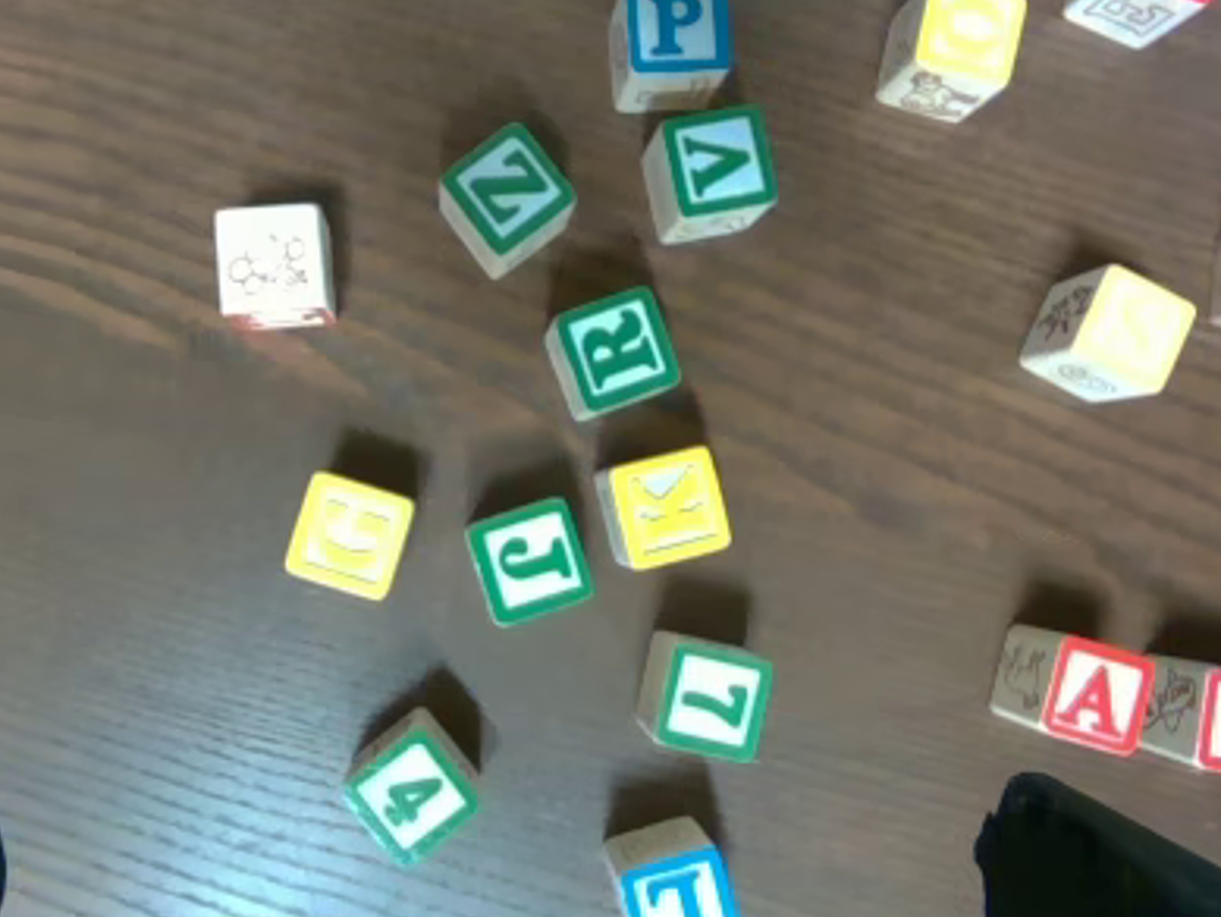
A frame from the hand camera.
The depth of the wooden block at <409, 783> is 287 millimetres.
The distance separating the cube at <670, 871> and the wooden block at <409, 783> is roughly 78 millimetres.
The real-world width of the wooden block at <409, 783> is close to 33 millimetres.
